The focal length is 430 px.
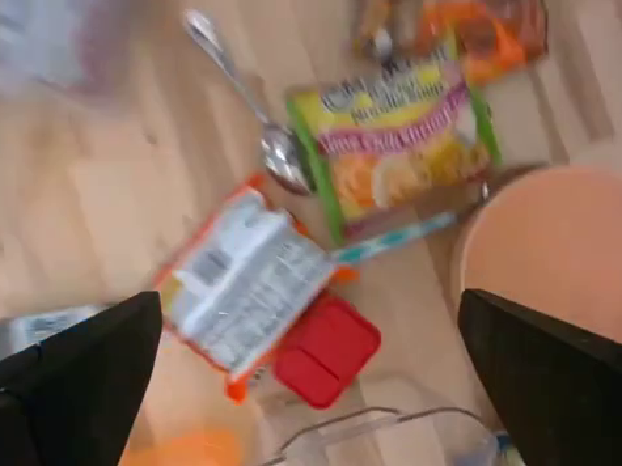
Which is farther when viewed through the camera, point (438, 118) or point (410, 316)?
point (410, 316)

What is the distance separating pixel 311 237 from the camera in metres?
0.348

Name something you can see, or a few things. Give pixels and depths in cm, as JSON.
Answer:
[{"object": "spoon", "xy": [249, 94], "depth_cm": 34.8}, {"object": "orange bowl", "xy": [571, 253], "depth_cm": 34.3}, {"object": "red pack", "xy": [324, 351], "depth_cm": 27.3}, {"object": "green noodle packet", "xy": [401, 142], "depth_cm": 31.1}]

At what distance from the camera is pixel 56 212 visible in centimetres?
33.7

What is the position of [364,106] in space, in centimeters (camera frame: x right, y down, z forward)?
(3.8, -9.0, 30.7)

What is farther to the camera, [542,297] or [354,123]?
[542,297]

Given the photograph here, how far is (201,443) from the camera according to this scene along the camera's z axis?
33.9cm

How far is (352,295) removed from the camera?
0.350 m

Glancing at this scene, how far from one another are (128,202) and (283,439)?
0.233 metres

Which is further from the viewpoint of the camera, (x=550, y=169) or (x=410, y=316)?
(x=410, y=316)

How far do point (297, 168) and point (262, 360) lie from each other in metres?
0.151

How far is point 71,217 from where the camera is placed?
1.109ft

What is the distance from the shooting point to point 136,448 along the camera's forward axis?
1.104 ft

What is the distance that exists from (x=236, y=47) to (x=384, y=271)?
0.223 meters

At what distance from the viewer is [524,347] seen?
3.41 inches

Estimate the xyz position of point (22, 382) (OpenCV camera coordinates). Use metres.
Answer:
(-0.041, 0.022, 0.057)

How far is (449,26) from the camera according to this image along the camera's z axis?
32.5cm

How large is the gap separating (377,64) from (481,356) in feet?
1.005
